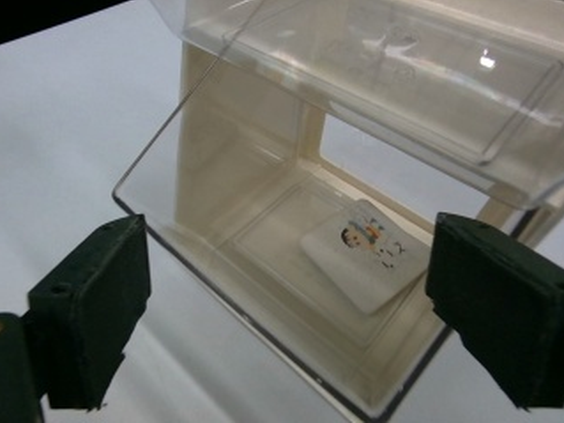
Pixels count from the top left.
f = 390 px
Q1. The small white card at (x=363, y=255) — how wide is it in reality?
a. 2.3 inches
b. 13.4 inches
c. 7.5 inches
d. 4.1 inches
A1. a

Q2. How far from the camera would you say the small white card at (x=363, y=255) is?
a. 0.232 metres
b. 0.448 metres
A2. a

